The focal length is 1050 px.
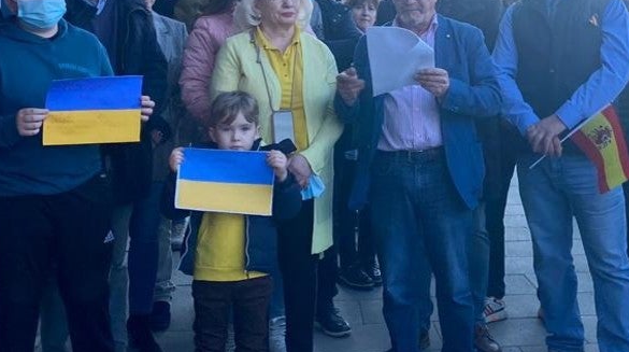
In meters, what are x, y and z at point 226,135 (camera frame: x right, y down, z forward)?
(-0.35, -0.17, 4.32)

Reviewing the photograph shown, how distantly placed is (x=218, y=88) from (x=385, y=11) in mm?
1756

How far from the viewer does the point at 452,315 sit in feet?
15.5

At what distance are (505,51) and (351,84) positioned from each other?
999 millimetres

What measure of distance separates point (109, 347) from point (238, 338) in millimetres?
645

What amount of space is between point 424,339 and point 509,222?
4.22 metres

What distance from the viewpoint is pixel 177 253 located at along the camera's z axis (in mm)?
8276

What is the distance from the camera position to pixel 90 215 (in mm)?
4466

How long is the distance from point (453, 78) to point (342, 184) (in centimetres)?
120

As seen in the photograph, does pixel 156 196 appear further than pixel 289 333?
Yes

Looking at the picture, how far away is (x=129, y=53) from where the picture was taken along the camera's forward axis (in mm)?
4967

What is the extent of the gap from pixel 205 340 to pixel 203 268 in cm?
29

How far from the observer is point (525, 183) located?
16.4 feet

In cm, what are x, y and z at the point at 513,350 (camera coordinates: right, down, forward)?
(105, 92, 554)

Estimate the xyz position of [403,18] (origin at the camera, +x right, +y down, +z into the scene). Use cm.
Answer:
(40, -71, 469)

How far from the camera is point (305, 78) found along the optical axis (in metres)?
4.59

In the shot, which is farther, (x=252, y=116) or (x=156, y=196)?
(x=156, y=196)

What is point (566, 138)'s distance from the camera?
4678mm

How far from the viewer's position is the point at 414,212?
4.67 metres

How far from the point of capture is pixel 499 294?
20.6ft

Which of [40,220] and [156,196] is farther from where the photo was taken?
[156,196]
